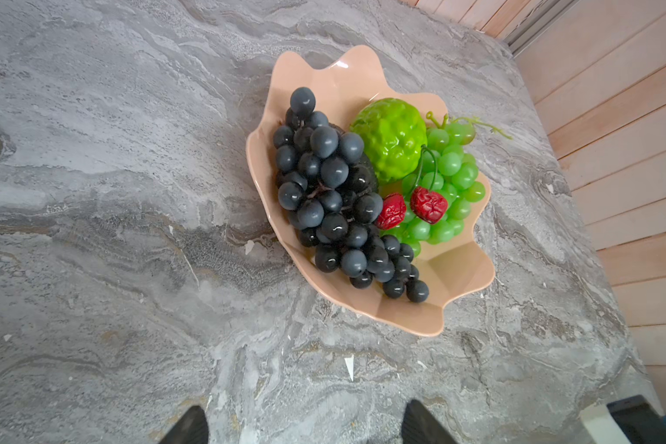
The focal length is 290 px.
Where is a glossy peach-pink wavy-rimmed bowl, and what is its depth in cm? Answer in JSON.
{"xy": [456, 267], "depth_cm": 28.0}
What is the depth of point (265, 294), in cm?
24.5
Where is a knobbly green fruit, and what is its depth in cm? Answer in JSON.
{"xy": [389, 123], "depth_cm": 25.4}
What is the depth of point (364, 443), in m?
0.244
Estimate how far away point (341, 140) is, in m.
0.194
